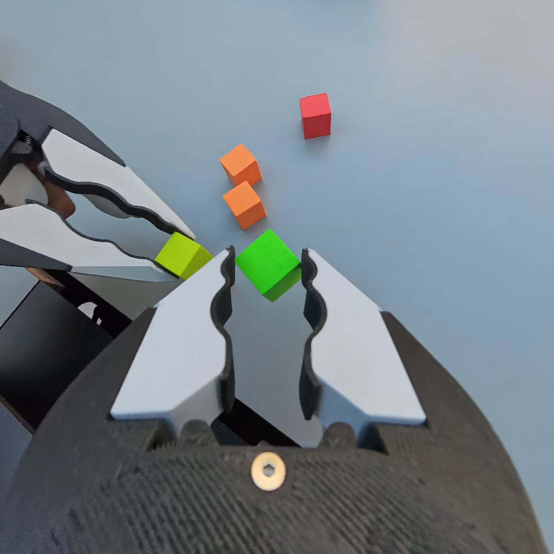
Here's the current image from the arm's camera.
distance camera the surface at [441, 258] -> The camera is 22.6 cm from the surface at [441, 258].
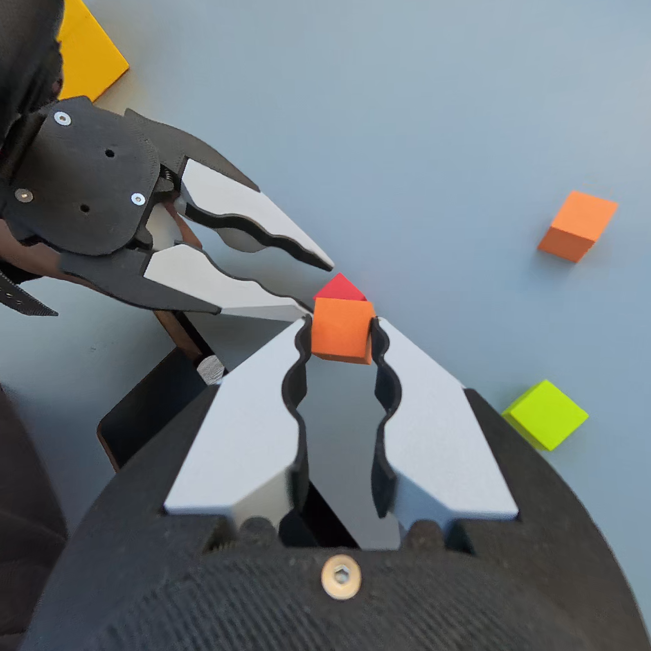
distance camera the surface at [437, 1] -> The camera is 30.1 cm from the surface at [437, 1].
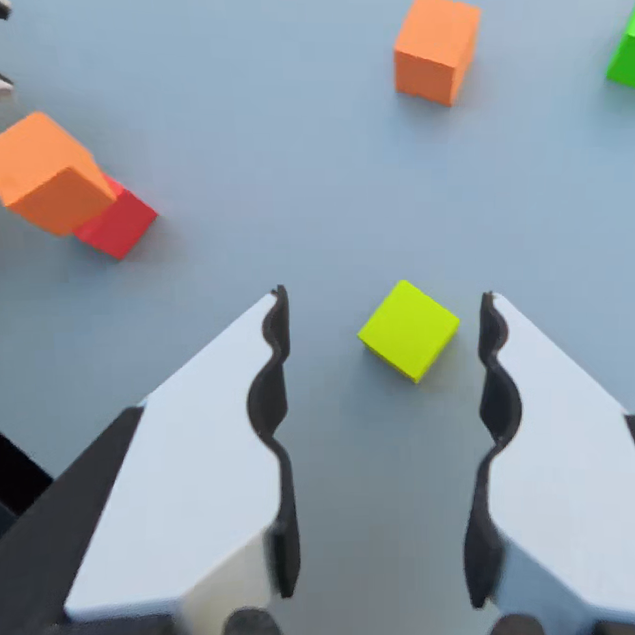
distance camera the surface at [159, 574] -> The camera is 6.7 cm from the surface at [159, 574].
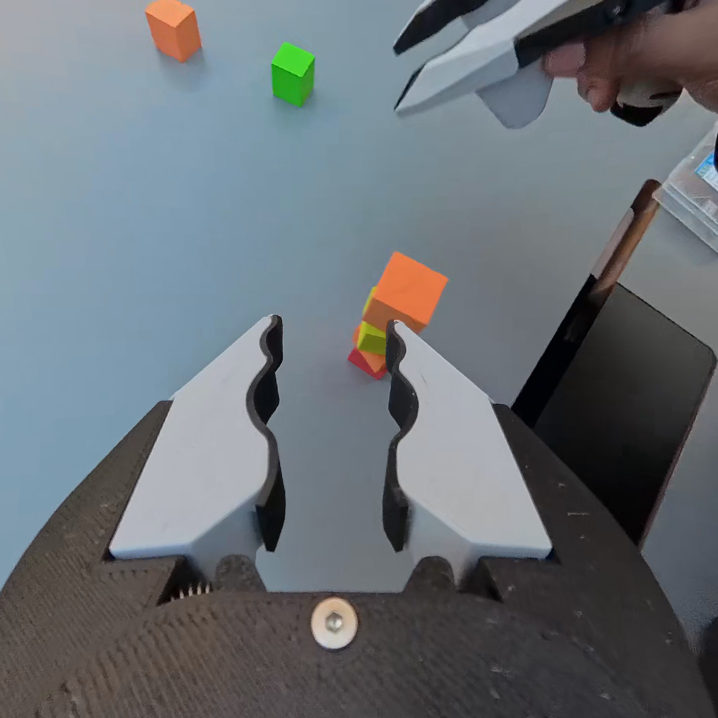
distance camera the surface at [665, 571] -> The camera is 25.4 cm from the surface at [665, 571].
